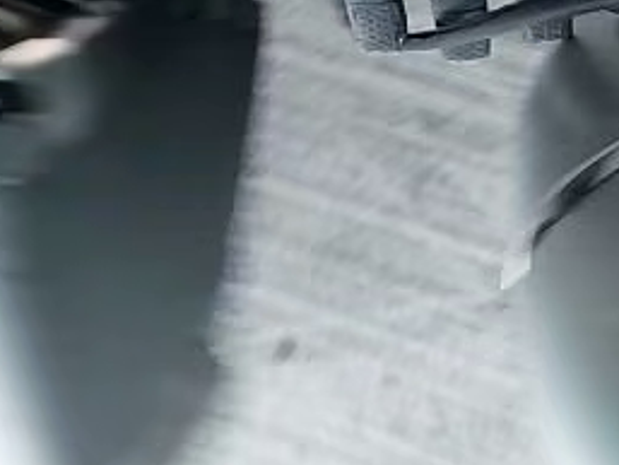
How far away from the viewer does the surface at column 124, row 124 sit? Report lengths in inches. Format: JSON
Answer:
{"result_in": 2.9}
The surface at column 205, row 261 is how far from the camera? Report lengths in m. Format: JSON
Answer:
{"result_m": 0.090}
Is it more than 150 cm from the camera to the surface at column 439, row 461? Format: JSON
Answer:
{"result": false}
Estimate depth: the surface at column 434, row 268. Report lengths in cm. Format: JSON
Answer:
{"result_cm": 79.5}
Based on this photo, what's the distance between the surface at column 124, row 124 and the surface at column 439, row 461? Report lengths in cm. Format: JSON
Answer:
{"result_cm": 94.7}
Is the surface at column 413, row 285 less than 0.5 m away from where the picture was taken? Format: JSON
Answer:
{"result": false}
